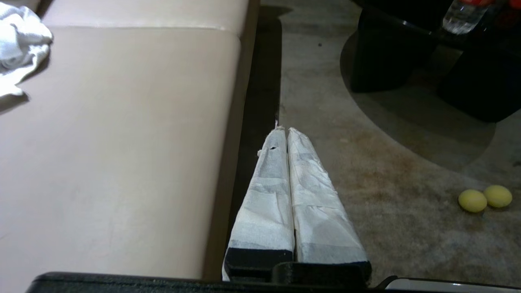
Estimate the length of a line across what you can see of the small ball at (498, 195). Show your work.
Real size: about 6.5 cm
Endpoints: (493, 185), (503, 206)
Apparent size = sqrt((503 - 493)^2 + (206 - 185)^2) = 23 px
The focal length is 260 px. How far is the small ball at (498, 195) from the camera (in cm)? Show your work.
Distance from the camera = focal length * real size / apparent size = 260 * 6.5 / 23 = 73.5 cm
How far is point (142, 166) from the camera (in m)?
0.371
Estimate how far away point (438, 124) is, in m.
1.010
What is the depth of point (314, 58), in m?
1.244
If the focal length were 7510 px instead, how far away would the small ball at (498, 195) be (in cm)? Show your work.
Distance from the camera = focal length * real size / apparent size = 7510 * 6.5 / 23 = 2122.4 cm
